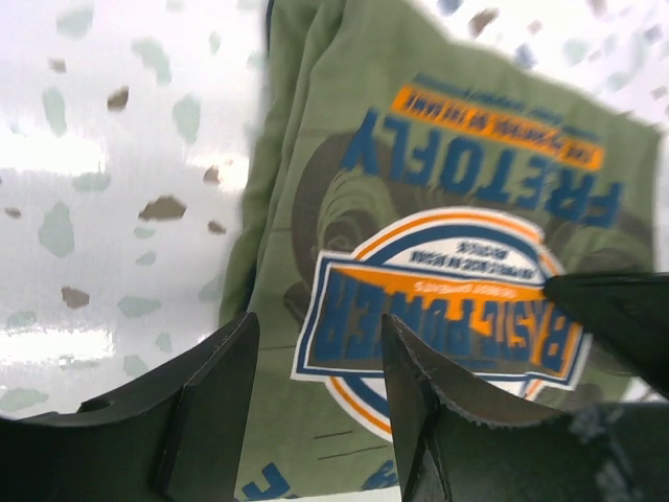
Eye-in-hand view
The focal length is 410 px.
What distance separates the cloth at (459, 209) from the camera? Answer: Roughly 206 millimeters.
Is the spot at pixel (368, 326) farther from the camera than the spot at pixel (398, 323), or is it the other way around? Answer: The spot at pixel (368, 326).
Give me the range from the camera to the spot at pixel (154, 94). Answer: Roughly 171 millimeters.
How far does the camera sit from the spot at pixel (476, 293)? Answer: Roughly 219 millimeters.
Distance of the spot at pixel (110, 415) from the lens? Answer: Roughly 61 millimeters.
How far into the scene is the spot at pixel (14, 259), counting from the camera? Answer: Roughly 162 millimeters.
